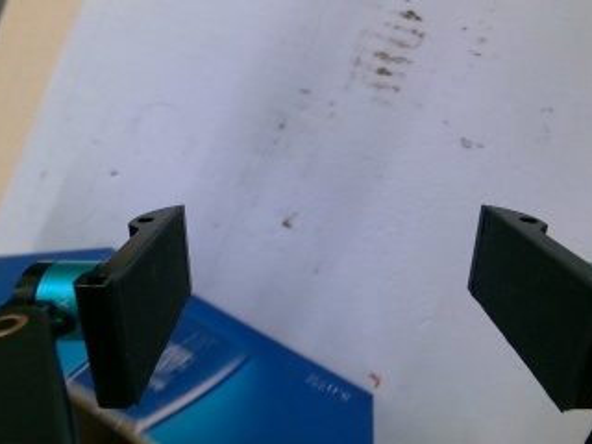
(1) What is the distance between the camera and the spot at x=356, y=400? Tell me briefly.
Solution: The spot at x=356, y=400 has a depth from the camera of 28.2cm.
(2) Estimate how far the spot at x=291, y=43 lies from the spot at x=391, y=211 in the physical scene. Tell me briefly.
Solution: The spot at x=391, y=211 and the spot at x=291, y=43 are 15.2cm apart.
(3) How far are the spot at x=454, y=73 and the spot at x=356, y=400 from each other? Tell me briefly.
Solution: distance from the spot at x=454, y=73 to the spot at x=356, y=400 is roughly 24.6cm
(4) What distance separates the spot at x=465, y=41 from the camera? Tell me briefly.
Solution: The spot at x=465, y=41 has a depth from the camera of 29.1cm.
